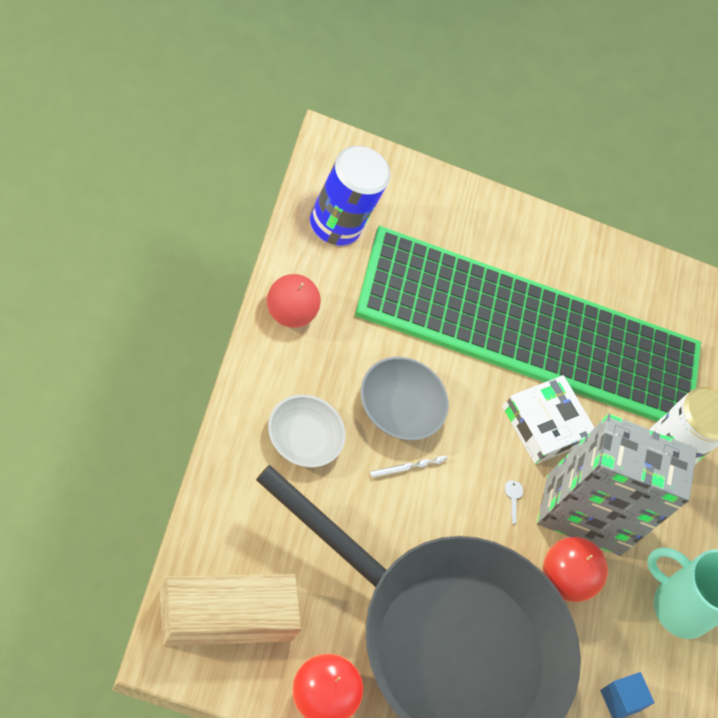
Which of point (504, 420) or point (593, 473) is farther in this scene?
point (504, 420)

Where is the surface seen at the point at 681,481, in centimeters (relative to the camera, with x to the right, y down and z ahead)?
(34.2, 13.0, 160.2)

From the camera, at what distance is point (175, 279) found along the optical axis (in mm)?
2502

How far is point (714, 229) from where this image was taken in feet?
9.513

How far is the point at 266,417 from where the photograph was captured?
1.687m

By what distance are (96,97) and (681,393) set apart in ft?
4.118

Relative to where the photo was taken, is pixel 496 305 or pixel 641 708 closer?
pixel 641 708

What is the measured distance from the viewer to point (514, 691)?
1616 mm

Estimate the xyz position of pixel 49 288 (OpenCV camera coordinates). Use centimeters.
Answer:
(-49.6, -11.2, 242.7)

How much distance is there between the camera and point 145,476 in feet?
7.626

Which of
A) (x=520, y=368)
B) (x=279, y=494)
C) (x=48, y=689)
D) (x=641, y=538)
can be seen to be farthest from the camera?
(x=48, y=689)

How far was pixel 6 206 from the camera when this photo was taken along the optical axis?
2.474 m

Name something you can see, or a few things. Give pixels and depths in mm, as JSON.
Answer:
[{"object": "keyboard", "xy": [525, 326], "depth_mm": 1827}, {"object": "can", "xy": [350, 195], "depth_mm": 1729}]

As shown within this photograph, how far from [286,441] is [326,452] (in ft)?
0.152

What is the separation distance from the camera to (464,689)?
1.601 m

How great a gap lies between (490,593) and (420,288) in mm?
378

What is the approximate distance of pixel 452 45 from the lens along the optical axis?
9.593 feet

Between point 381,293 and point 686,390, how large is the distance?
0.397 meters
